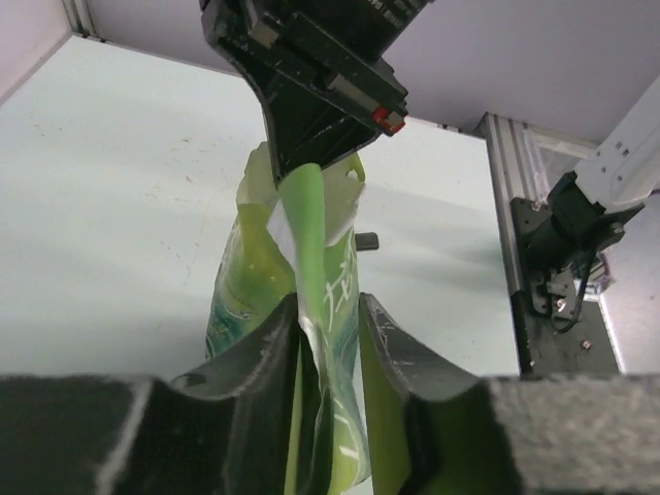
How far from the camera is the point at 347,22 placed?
16.2cm

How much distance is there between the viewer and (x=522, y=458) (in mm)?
30

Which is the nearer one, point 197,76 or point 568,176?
point 568,176

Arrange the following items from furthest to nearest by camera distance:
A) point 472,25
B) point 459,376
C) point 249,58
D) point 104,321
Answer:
point 472,25 > point 104,321 > point 249,58 > point 459,376

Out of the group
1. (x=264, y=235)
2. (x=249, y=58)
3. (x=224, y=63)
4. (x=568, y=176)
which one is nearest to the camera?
(x=249, y=58)

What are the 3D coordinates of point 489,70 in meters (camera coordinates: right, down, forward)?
(0.265, -0.313, 0.683)

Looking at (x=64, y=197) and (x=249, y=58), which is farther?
(x=64, y=197)

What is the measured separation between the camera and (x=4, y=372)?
0.35 metres

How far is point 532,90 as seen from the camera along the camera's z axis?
0.70m

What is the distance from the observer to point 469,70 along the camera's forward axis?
27.01 inches

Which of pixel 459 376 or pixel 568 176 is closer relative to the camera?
pixel 459 376

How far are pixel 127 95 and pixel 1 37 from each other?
161 millimetres

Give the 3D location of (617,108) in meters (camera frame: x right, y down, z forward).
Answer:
(0.508, -0.261, 0.716)

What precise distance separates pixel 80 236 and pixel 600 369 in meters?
0.63

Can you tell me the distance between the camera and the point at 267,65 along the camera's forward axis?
0.570 ft

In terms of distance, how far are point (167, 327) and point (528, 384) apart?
425mm

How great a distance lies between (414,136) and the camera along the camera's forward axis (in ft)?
2.19

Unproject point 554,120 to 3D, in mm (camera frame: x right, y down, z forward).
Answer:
(410, -249, 746)

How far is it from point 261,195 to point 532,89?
672 millimetres

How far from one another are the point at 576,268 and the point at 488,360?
20.8cm

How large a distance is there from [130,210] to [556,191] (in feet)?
1.67

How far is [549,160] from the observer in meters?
0.71

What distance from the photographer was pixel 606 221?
441mm
